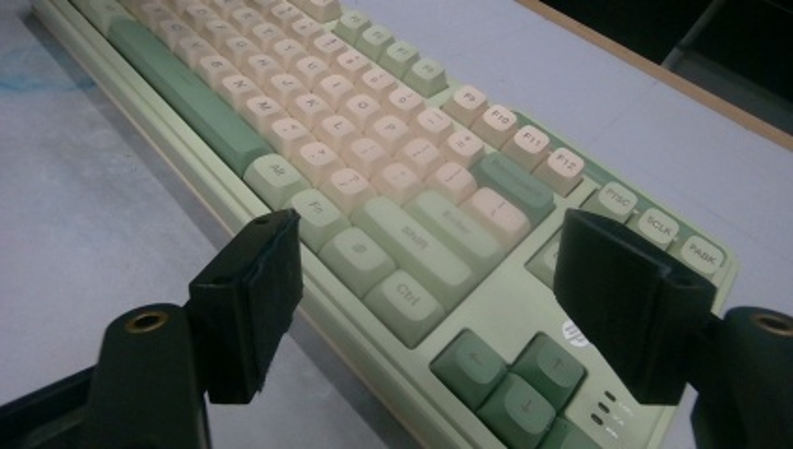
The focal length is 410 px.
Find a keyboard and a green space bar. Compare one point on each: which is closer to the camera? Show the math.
Keyboard: at (302, 115), depth: about 18.3 cm
Green space bar: at (238, 144), depth: about 16.3 cm
Compare the depths: 16.3 < 18.3
Answer: green space bar
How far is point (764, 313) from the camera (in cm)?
6.5
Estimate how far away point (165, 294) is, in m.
0.147
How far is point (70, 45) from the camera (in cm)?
21.2
